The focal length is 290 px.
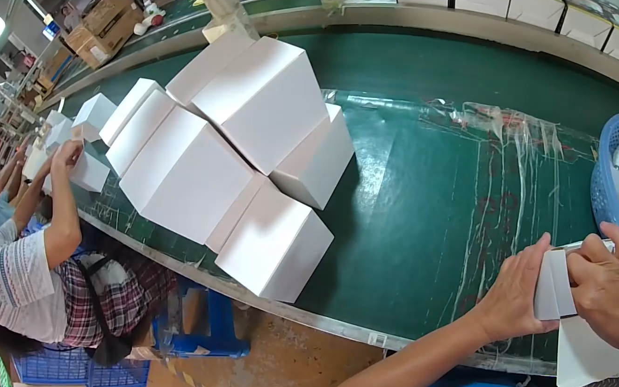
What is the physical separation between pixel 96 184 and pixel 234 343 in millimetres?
863

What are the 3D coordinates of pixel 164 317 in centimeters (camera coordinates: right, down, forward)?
(-49.4, 39.6, 80.4)

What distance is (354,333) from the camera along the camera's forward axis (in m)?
0.359

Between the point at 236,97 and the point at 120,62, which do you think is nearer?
the point at 236,97

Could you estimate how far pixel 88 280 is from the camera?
58.8cm

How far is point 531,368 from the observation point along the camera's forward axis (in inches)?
9.79

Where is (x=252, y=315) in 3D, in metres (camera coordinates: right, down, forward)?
(-0.273, 0.560, 1.225)

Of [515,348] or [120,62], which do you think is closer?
[515,348]

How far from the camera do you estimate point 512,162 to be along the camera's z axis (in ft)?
1.259

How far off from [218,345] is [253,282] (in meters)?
0.940

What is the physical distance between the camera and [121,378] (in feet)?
3.681

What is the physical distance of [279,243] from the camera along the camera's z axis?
323mm

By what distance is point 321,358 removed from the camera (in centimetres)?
107.0

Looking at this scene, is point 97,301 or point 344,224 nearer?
point 344,224

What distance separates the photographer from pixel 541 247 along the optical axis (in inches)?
9.36

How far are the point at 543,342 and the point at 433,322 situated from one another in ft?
0.588

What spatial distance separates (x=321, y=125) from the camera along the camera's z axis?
373 millimetres

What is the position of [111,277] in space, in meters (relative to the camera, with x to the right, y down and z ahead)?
(-0.568, 0.221, 0.647)

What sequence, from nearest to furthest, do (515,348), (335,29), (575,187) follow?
(515,348) < (575,187) < (335,29)

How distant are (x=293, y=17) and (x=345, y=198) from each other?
21.13 inches

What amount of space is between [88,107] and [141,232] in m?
0.610

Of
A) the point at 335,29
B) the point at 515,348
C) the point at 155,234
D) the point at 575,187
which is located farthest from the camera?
the point at 335,29

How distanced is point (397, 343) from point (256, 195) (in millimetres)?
272
